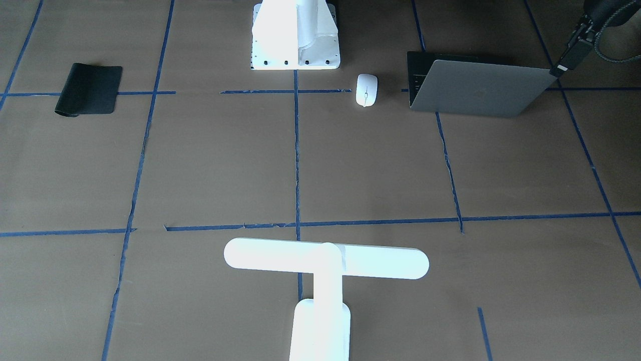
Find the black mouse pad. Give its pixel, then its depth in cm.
(105, 79), 98.3 cm
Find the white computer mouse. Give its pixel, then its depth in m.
(366, 95), 0.973 m
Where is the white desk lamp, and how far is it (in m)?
(321, 325), 0.425 m
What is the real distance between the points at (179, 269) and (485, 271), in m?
0.704
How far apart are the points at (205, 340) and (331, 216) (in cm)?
38.6
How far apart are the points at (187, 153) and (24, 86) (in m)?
0.520
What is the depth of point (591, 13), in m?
0.568
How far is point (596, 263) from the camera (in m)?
0.827
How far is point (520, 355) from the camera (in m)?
0.741
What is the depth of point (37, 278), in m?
0.759
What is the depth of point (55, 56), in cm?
101.3
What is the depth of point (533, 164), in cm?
93.3
